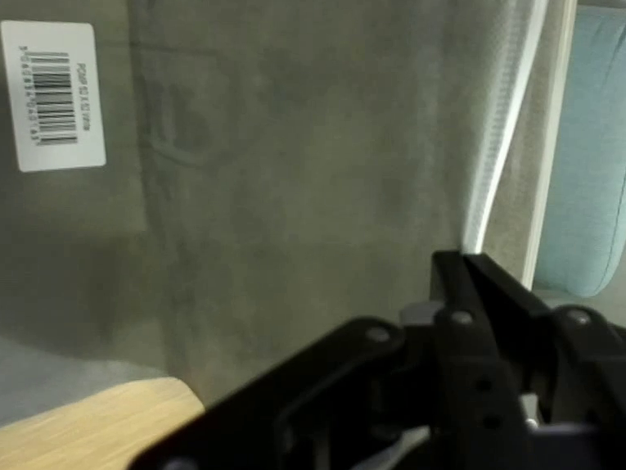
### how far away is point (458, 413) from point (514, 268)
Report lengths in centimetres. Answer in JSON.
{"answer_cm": 8.0}

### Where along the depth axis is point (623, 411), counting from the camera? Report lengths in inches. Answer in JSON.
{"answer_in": 3.5}

